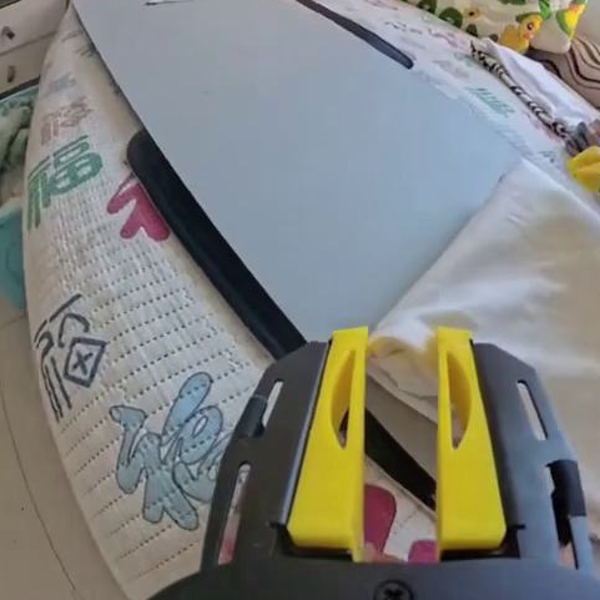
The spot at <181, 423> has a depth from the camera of 20.7 cm.
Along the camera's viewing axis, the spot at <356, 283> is 26.9 cm out.
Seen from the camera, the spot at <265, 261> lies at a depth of 27.4 cm.
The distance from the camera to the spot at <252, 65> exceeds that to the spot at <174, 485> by 29.1 cm.
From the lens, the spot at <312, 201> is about 31.6 cm away.
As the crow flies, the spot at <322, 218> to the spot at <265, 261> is 6.9 cm.
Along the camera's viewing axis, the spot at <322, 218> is 30.5 cm out.
